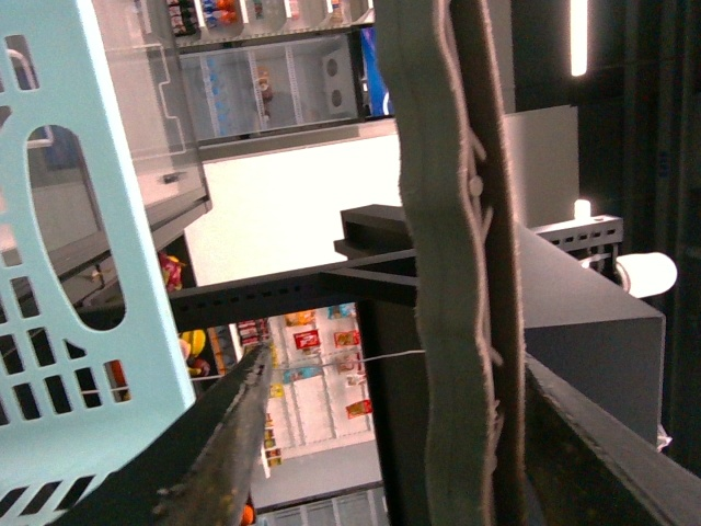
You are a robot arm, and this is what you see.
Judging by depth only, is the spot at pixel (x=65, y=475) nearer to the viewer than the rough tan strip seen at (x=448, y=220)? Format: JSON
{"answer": false}
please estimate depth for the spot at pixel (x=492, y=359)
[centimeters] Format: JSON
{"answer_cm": 7.0}
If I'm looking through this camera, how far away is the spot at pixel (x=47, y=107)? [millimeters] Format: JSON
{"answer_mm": 207}
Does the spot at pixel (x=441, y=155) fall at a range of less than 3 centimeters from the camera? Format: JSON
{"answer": false}
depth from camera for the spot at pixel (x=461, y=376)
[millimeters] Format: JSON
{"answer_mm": 69}
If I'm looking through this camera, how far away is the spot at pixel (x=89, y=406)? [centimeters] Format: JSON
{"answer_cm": 25.3}
